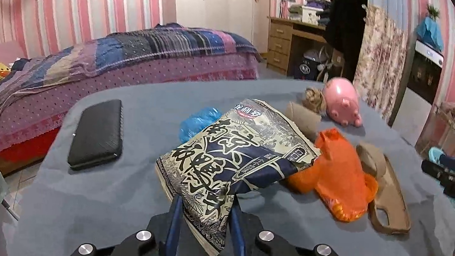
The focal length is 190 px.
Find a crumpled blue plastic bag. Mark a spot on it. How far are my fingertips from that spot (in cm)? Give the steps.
Where the fingertips would meet: at (203, 202), depth ≈ 13.1 cm
Crumpled blue plastic bag: at (196, 123), depth ≈ 21.3 cm
Ahead = object depth − fingertip depth = 21.3 − 13.1 = 8.2 cm
Right of the fingertips ≈ -0.8 cm
Down from the fingertips ≈ -6.6 cm
Distance = √(ahead² + right² + down²) = √(8.2² + (-0.8)² + (-6.6)²) = 10.6 cm
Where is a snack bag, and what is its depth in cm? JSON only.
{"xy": [232, 166], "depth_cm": 12.0}
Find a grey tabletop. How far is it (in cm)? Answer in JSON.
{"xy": [94, 203], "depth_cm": 17.6}
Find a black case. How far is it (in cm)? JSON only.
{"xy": [97, 134], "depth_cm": 24.6}
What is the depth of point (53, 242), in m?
0.135
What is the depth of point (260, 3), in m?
2.246
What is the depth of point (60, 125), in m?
0.852
